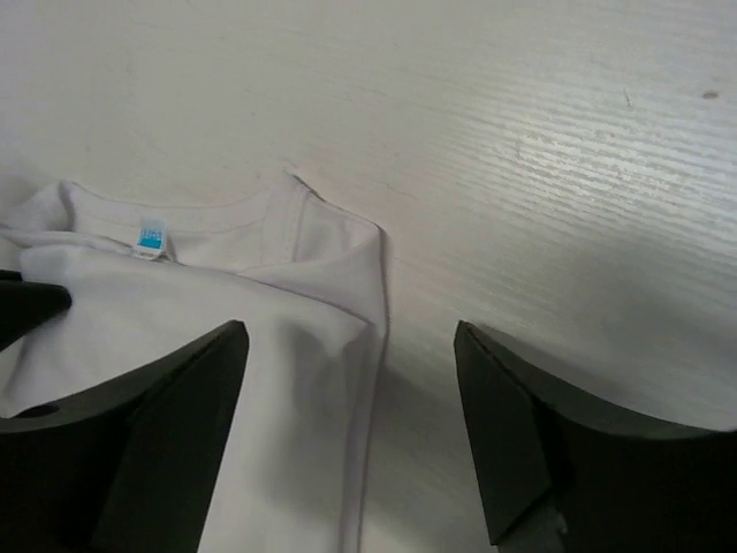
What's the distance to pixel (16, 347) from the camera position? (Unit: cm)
about 32.1cm
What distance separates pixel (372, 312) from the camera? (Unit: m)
about 0.177m
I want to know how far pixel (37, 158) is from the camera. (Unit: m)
about 0.291m
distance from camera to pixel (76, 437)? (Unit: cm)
about 6.3cm
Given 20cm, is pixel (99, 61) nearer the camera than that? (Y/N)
N
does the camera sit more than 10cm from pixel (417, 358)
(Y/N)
Y
